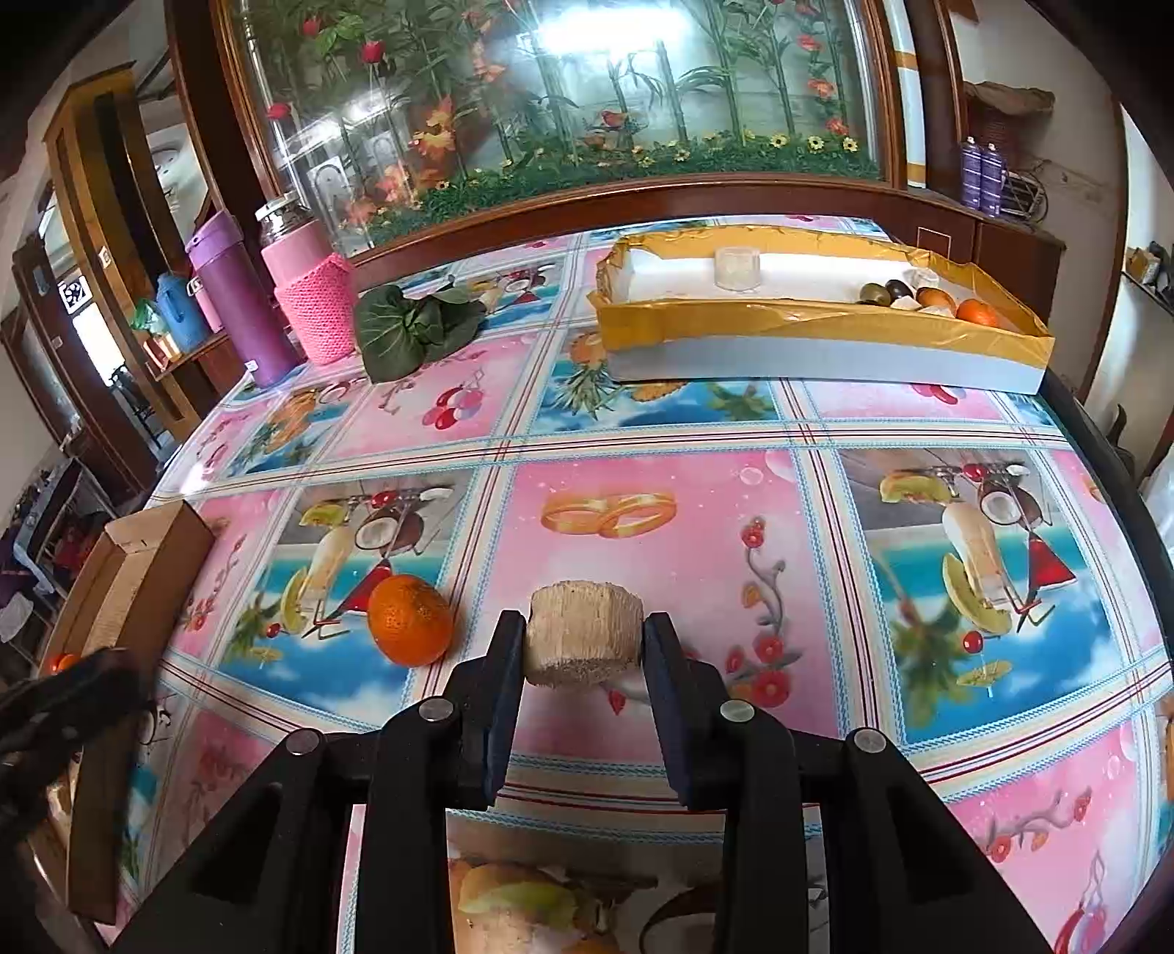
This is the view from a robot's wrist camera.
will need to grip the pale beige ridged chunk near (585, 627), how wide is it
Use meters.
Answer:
0.029m
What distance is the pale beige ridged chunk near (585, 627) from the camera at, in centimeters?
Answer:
10.8cm
